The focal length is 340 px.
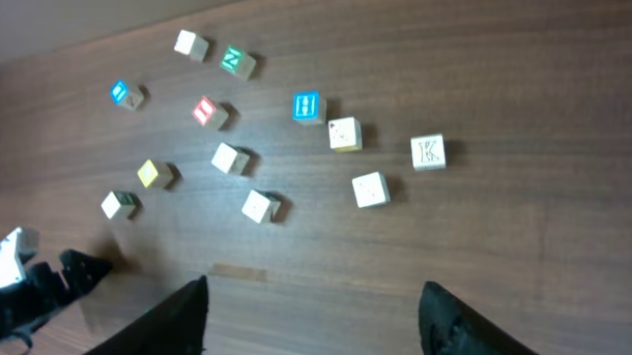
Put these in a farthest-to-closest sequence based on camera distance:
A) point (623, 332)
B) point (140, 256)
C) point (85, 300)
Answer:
point (85, 300)
point (140, 256)
point (623, 332)

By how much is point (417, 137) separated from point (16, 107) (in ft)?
2.544

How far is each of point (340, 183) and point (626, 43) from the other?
297 millimetres

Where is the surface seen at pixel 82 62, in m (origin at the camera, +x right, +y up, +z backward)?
(-0.421, 0.207, -0.595)

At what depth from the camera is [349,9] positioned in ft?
1.343

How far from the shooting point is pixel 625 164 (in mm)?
295

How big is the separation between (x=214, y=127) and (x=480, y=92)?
0.326 m

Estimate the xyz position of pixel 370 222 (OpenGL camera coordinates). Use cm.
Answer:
(6.0, -4.9, -37.3)

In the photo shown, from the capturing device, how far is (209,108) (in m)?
0.437

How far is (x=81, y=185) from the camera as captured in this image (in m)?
0.562

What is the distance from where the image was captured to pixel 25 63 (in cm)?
66.2

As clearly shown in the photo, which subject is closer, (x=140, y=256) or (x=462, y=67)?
(x=462, y=67)

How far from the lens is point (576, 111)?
1.022 feet

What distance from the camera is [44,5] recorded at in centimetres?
49.4

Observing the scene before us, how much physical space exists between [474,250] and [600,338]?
4.66 inches

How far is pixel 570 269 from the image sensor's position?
0.302 meters

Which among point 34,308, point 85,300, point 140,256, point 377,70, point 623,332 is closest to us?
point 623,332

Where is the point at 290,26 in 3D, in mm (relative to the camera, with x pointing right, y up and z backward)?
(-33, 199, -438)

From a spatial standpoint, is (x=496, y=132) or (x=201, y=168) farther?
(x=201, y=168)

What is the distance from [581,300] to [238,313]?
36.1 cm

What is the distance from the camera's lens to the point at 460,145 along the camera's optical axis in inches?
13.64

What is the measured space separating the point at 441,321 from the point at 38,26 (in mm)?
738

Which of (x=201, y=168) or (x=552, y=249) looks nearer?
(x=552, y=249)
